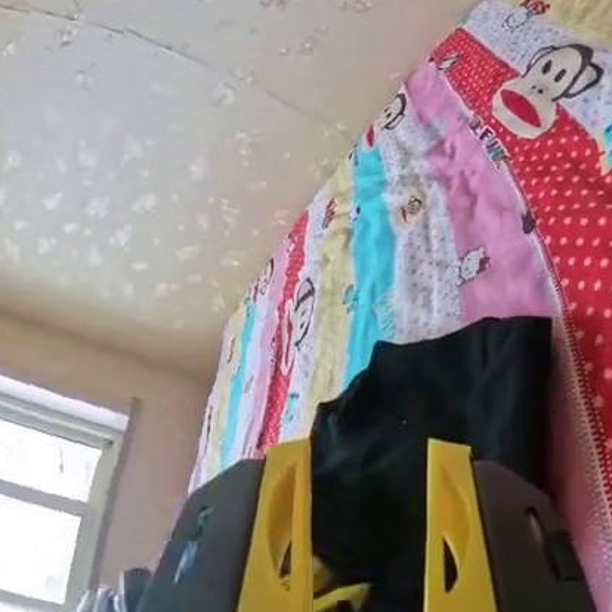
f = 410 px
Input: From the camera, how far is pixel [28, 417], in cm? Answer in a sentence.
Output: The distance from the camera to pixel [28, 417] is 171.7 centimetres.
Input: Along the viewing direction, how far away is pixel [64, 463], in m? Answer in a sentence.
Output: The range from the camera to pixel [64, 463] is 1.700 metres.
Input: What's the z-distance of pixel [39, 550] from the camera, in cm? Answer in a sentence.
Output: The camera is separated from pixel [39, 550] by 136.3 centimetres.
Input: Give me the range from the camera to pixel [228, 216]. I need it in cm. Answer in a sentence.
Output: The z-distance from the camera to pixel [228, 216] is 137.7 centimetres.
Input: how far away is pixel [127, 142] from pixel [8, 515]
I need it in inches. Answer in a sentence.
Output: Measured point to point, pixel [8, 515] and pixel [127, 142] are 60.1 inches apart.
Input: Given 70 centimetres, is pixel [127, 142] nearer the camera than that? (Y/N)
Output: N
